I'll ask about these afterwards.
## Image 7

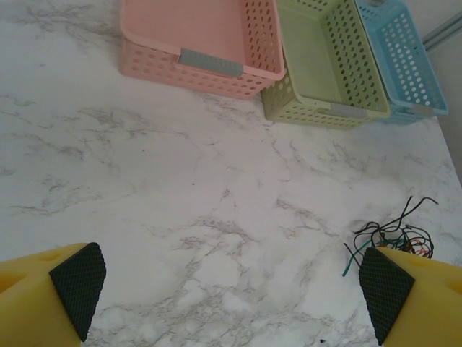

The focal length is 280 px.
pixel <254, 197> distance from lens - 39.6 centimetres
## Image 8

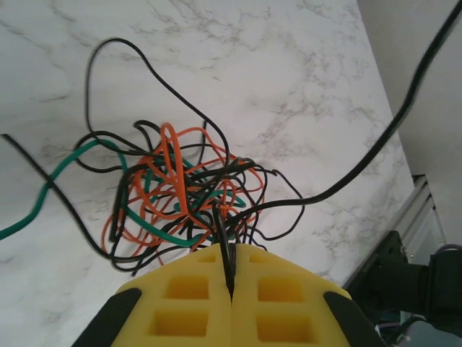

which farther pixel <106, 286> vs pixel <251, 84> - pixel <251, 84>
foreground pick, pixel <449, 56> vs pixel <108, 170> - pixel <108, 170>
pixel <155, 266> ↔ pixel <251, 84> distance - 20.8 centimetres
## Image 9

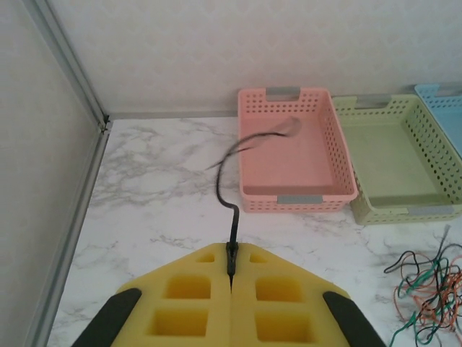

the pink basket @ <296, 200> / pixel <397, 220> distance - 21.4 centimetres
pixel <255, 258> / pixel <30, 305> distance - 57.4 centimetres
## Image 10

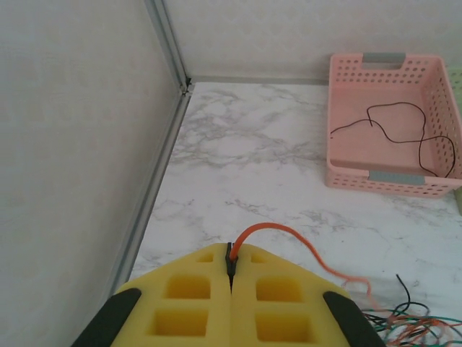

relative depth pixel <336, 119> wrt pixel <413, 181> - 16.7 centimetres
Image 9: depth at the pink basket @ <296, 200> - 49.4 centimetres
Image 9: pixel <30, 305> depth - 48.5 centimetres
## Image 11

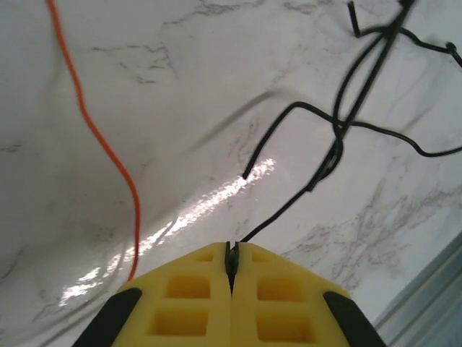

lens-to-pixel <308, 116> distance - 14.3 centimetres
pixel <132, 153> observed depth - 11.0 centimetres
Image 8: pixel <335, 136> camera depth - 39.7 centimetres
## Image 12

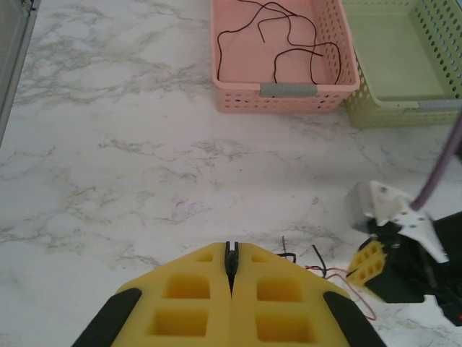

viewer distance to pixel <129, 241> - 37.5 centimetres
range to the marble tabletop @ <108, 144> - 42.6 centimetres
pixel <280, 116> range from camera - 46.4 centimetres
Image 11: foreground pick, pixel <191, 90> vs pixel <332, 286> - pixel <332, 286>
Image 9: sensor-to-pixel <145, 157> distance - 65.4 centimetres
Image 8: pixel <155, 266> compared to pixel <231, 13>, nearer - pixel <155, 266>
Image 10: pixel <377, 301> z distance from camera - 42.2 centimetres
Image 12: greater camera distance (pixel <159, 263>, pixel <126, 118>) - pixel <126, 118>
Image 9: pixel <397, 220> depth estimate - 53.6 centimetres
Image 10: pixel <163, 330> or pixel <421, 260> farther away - pixel <421, 260>
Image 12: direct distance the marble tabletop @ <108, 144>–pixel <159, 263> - 19.4 centimetres
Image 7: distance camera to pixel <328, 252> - 42.5 centimetres
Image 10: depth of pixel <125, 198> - 56.7 centimetres
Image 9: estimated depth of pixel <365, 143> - 66.4 centimetres
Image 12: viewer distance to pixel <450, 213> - 42.1 centimetres
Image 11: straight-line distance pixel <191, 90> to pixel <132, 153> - 3.5 centimetres
